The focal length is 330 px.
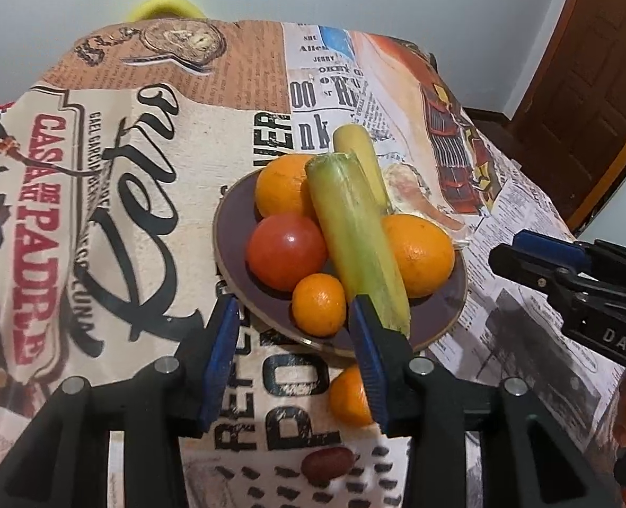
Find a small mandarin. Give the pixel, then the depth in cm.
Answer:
[319,304], 16.6 cm

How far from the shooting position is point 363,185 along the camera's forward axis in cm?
18.0

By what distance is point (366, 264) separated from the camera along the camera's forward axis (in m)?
0.170

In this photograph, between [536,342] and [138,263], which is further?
[536,342]

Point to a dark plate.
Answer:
(441,311)

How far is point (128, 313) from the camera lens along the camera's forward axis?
6.97 inches

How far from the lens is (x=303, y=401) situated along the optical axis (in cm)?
17.7

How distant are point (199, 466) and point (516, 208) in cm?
39.0

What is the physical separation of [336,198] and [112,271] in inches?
5.99

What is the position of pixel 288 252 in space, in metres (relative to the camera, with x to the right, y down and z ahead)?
(-0.013, -0.001, 0.178)

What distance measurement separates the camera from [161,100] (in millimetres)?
275

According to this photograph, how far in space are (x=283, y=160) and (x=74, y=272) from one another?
163 millimetres

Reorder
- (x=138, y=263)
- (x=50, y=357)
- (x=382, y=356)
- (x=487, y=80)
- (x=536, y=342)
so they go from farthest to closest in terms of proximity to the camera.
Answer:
(x=487, y=80) > (x=536, y=342) > (x=138, y=263) > (x=50, y=357) > (x=382, y=356)

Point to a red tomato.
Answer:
(286,251)

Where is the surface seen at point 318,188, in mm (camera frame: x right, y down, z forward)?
(3, -36, 179)

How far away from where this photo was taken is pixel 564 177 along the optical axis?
1552 mm

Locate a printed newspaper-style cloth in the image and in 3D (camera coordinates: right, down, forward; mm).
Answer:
(110, 197), at (-148, -38, 203)

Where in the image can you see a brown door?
(624, 38)

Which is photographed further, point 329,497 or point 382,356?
point 329,497

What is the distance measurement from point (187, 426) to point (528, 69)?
7.852ft

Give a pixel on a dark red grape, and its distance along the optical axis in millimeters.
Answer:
(327, 463), 144 millimeters

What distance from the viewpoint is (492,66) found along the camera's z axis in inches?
58.98

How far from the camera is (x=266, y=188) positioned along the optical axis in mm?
218
